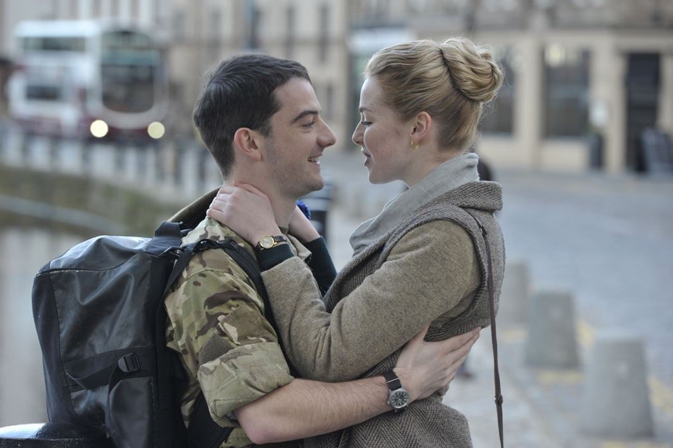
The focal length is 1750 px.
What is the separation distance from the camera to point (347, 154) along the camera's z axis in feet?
227

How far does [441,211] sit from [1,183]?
4978cm

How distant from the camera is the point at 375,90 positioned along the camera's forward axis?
422 centimetres

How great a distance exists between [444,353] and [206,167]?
36.2 meters

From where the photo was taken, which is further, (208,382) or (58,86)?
(58,86)

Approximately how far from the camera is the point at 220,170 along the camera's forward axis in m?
4.49

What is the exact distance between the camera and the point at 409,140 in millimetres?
4245

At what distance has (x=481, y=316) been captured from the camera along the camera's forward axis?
418cm

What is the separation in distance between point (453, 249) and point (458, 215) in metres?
0.10

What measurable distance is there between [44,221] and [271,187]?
44.8 meters

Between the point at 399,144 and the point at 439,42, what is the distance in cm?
26

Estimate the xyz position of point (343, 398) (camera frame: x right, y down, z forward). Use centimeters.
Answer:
(2, 39, 394)

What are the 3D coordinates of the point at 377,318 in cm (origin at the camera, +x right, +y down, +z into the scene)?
(9, 21, 390)

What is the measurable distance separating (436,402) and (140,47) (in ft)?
174

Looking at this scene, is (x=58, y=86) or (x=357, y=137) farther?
(x=58, y=86)

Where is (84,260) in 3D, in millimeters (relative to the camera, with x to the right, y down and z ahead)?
(-586, 84, 4066)

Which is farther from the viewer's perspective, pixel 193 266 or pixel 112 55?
pixel 112 55

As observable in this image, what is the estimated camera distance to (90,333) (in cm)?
404

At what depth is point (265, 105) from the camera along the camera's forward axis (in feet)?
13.9

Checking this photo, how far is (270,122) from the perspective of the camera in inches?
168

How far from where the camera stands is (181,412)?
4.14m
